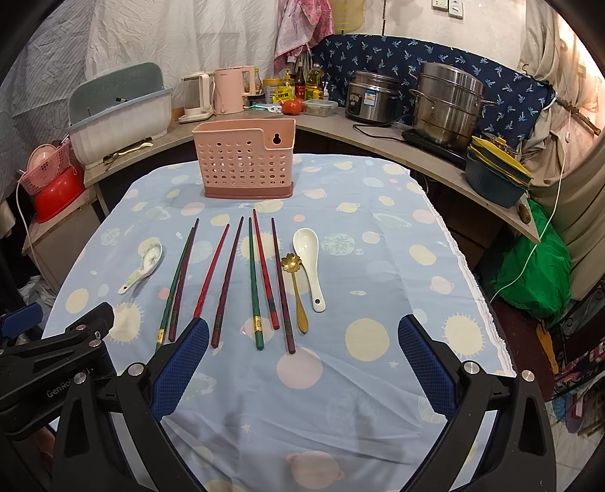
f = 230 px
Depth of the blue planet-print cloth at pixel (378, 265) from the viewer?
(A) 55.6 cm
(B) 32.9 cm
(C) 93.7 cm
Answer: (B)
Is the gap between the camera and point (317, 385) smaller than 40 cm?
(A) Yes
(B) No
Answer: (A)
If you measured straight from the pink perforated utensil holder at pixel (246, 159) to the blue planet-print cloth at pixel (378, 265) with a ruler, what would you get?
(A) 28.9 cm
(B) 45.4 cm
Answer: (A)
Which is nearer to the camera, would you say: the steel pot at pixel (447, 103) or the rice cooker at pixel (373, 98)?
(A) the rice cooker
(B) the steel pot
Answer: (B)
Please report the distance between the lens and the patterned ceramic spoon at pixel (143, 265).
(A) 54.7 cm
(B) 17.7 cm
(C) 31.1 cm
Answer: (C)
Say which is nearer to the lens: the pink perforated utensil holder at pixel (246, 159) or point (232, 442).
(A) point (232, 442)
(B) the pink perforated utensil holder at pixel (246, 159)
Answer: (A)
